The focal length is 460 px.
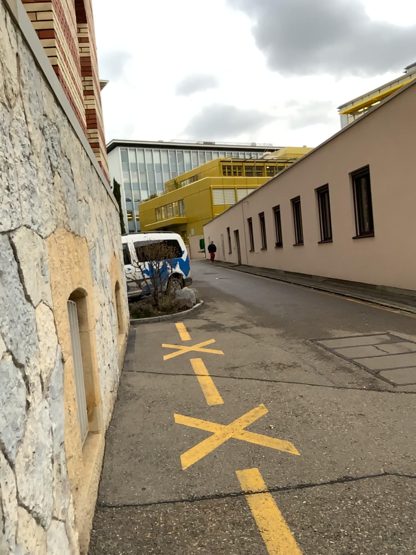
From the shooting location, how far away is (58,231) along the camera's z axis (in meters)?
2.35

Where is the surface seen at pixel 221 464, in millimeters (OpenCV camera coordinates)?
(90, 1247, 3000)

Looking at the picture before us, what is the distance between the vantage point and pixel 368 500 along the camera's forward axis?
252cm

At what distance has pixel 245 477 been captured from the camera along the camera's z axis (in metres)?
2.77

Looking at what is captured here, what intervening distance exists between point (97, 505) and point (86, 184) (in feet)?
7.94

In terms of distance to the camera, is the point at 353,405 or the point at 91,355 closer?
the point at 91,355

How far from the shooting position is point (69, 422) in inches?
88.8

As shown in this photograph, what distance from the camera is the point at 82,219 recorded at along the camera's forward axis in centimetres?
350

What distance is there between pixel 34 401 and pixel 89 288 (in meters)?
1.79

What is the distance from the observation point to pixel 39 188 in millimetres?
1945

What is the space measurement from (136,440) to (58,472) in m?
1.67

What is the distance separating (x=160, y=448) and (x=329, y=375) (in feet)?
7.09

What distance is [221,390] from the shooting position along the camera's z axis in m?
4.49

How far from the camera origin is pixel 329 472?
112 inches

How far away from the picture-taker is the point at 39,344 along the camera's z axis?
179 centimetres

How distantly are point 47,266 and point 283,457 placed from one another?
2.03m

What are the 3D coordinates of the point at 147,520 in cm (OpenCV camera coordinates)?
(-32, 132, 246)

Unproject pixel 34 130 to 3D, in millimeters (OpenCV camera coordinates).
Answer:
(-722, -592, 1939)

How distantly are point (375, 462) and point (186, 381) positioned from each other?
2341mm
